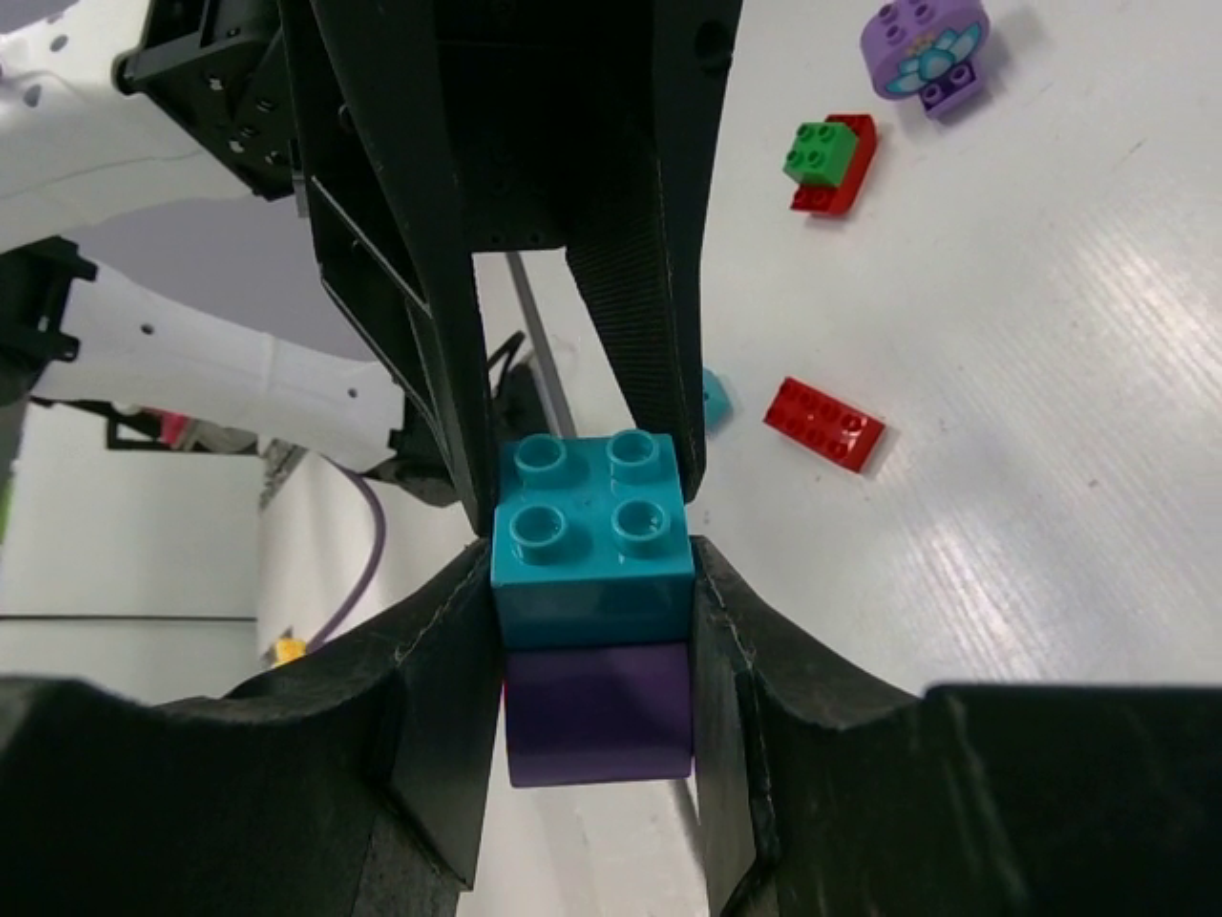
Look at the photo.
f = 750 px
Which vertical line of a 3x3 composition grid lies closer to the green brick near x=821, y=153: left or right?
Right
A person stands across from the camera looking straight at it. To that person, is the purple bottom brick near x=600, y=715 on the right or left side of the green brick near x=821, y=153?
Right
